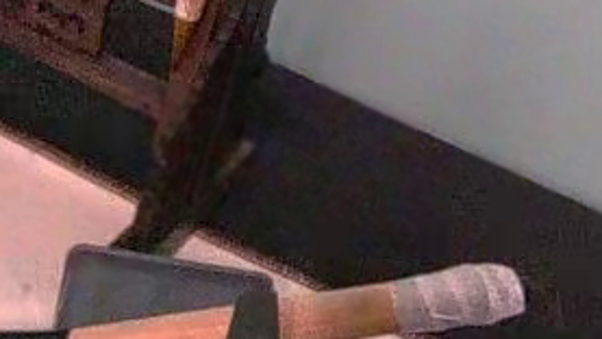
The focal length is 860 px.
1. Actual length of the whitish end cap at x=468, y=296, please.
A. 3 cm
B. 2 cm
A
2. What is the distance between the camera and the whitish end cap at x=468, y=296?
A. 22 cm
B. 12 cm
A
